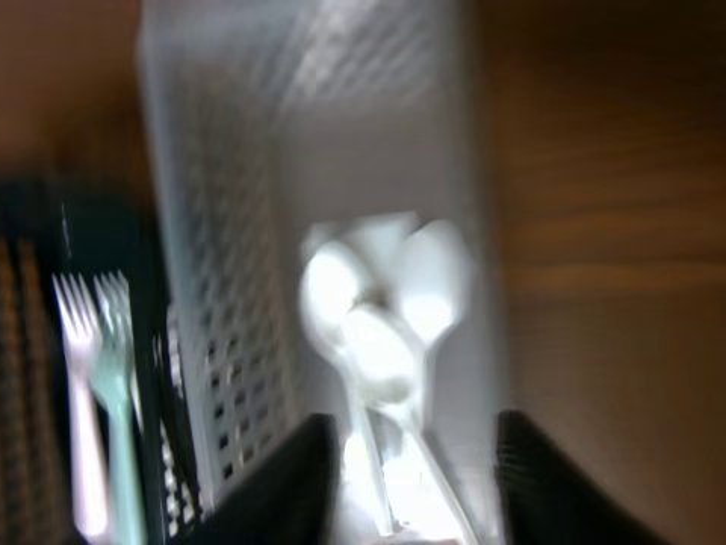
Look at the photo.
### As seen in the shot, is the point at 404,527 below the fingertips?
Yes.

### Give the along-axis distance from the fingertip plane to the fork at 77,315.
19.6 cm.

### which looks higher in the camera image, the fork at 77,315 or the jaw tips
The fork at 77,315.

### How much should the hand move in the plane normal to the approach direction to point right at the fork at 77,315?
Left 21.1 cm, down 8.4 cm.

